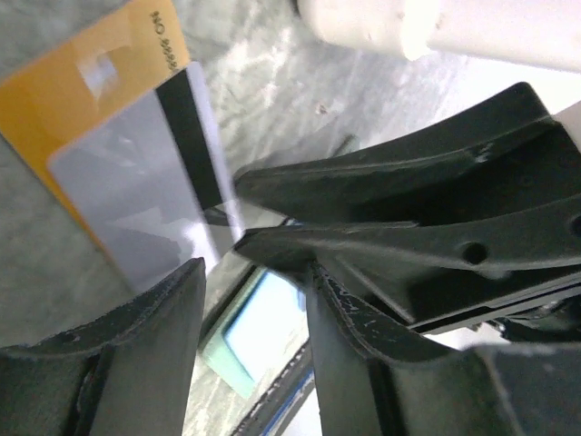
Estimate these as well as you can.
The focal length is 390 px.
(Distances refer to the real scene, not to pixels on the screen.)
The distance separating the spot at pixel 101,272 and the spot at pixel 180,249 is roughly thirty-four millimetres.
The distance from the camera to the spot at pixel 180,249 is one hundred forty-seven millimetres.
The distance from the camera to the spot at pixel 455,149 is one hundred fifty-four millimetres.
